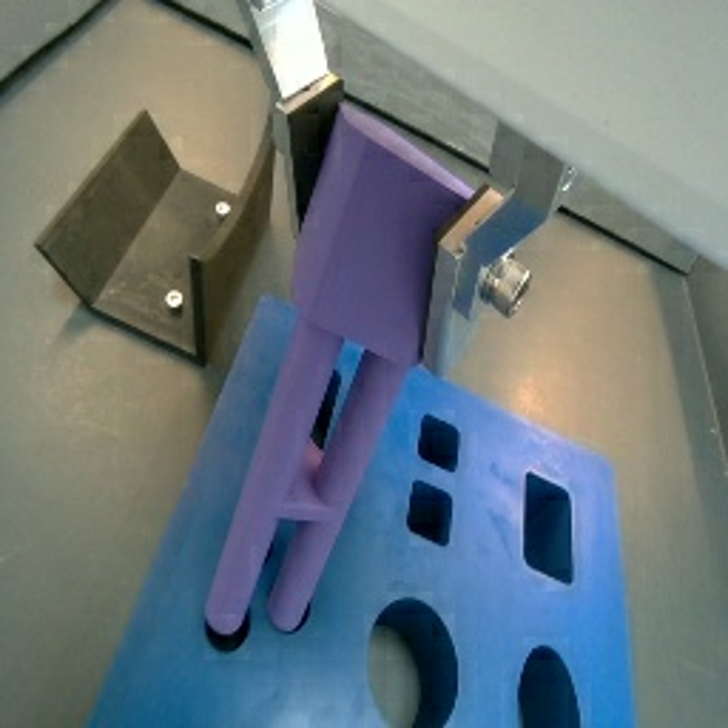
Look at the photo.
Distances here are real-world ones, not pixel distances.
Q: How much distance lies between the spot at column 345, row 217 and the spot at column 385, row 692, point to point?
A: 19.4 cm
Q: Camera-wise, the spot at column 345, row 217 or the spot at column 385, row 692, which is closer?
A: The spot at column 345, row 217
Q: The spot at column 302, row 46 or the spot at column 345, row 456: which one is nearer the camera?
A: The spot at column 302, row 46
Q: What is the distance between the camera and the spot at column 573, row 516?
A: 25.0 cm
Q: How far is the spot at column 32, row 354 beyond the spot at column 245, row 683 as seen from the camera?
A: 9.3 cm
